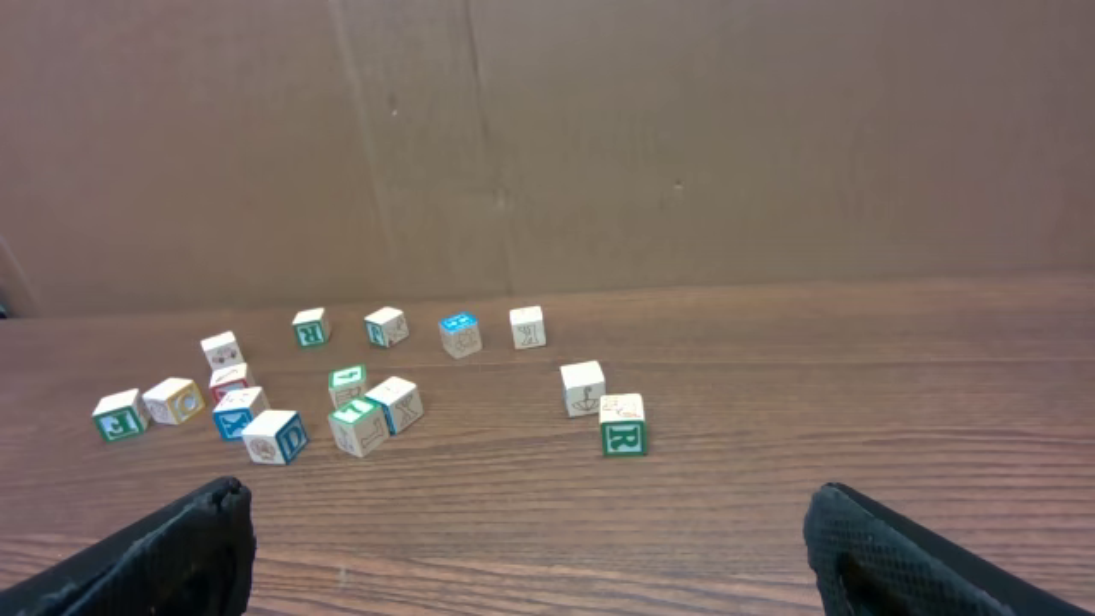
Seen from the camera, does reaching the small white-sided wooden cube located at (584, 377) from its right put the hand between the blue-marked cube located at (245, 402) and the small white-sided wooden cube located at (584, 377)?
Answer:
no
Suppose a gust pushed the small white-sided wooden cube located at (584, 377) leftward in the camera's view. Would that bring it nearer to the blue-marked cube located at (245, 402) side to side?
Answer:
yes
